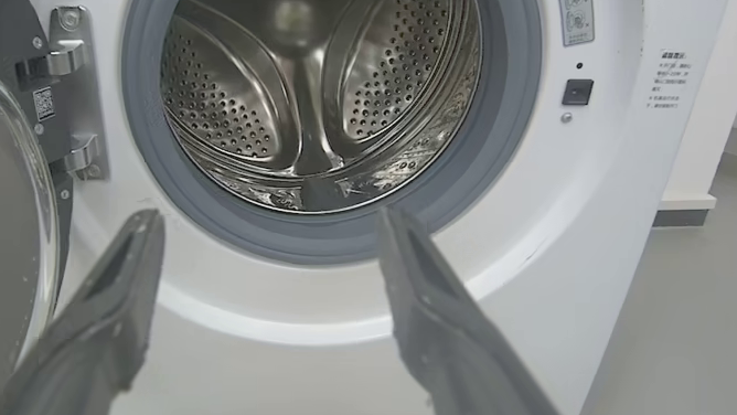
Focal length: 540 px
Check whether the distance from the camera to the spot at pixel 254,220 exceeds 30 centimeters.
1. No 2. Yes
=> 2
Measure how far the spot at pixel 170,360 and the spot at pixel 254,220 are from each other.
1. 57.7 centimeters 2. 107.7 centimeters 3. 30.9 centimeters 4. 16.5 centimeters
=> 4
The spot at pixel 203,344 is how far from the camera?
1. 32.7 centimeters 2. 51.4 centimeters
=> 2
How much more remote from the camera is the spot at pixel 615,385 than the spot at pixel 136,139?
1. 30.9 centimeters 2. 45.0 centimeters
=> 2
